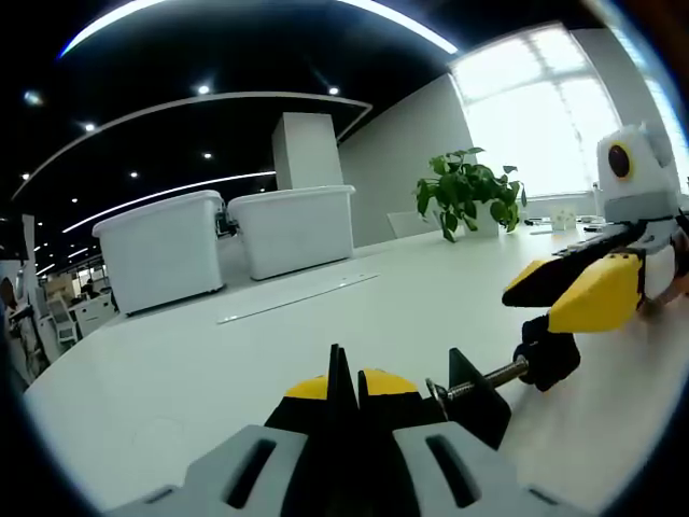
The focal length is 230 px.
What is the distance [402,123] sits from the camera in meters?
2.71

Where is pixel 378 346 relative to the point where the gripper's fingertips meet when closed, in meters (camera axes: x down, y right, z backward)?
(0.019, 0.025, -0.054)

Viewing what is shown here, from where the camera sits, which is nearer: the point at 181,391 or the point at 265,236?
the point at 181,391

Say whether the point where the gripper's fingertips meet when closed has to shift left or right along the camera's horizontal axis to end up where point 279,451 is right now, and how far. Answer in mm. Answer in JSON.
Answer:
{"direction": "left", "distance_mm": 18}

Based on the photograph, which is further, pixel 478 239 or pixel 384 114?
pixel 384 114

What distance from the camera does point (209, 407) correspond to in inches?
4.36

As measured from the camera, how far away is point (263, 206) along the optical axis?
58.2 centimetres

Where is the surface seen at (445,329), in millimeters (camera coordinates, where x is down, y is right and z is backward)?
(58, 82, -182)

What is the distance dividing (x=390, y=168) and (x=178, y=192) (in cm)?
445.4

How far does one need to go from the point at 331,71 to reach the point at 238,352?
10.236 ft

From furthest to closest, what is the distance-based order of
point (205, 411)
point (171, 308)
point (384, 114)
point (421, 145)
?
point (384, 114)
point (421, 145)
point (171, 308)
point (205, 411)

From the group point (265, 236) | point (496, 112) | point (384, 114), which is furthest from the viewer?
point (384, 114)

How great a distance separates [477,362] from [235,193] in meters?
5.70

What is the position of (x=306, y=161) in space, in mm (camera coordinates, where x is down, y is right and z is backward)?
(-1317, -590, -2719)

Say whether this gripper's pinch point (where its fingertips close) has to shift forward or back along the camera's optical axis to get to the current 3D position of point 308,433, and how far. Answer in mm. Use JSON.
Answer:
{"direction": "back", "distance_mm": 69}

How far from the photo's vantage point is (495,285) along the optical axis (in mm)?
248

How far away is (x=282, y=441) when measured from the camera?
4.9cm

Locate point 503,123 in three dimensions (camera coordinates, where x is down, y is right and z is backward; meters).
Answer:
(-1.394, 1.522, -1.581)

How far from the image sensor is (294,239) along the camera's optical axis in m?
0.66

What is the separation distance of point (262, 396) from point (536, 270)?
0.612ft

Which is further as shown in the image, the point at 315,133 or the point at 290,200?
the point at 315,133

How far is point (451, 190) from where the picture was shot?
632mm

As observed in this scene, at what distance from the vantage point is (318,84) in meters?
2.32

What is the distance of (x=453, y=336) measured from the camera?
0.544ft

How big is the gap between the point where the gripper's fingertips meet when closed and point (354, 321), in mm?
116

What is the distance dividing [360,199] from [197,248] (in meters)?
3.72

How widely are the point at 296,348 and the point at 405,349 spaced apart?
3.89 inches
